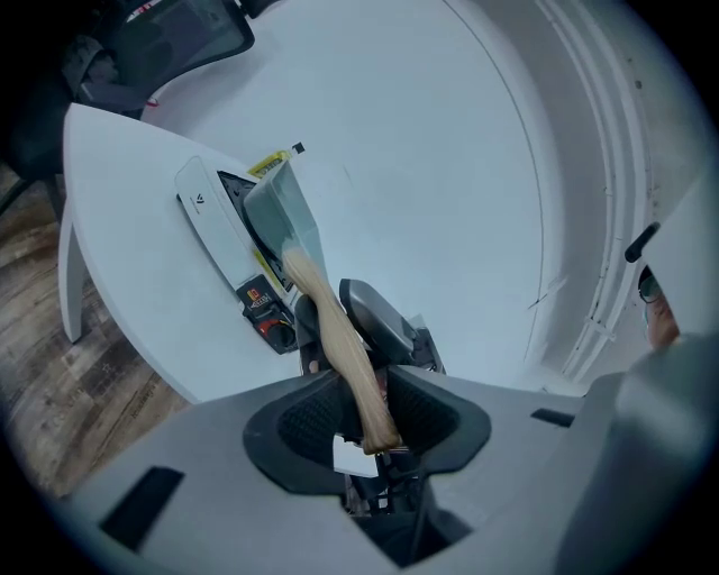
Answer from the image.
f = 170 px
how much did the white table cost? a photo can't show what the table cost, so i can't tell.
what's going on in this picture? a fisheye view from a gripper shows it holding a long tan brush-like object over a white table, with a clear container, a white and black case and a few small items nearby.
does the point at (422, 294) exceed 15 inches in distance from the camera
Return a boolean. True
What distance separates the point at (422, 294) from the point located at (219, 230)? 33.4 inches.
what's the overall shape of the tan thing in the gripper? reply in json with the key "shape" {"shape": "long and narrow"}
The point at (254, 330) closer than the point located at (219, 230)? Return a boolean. False
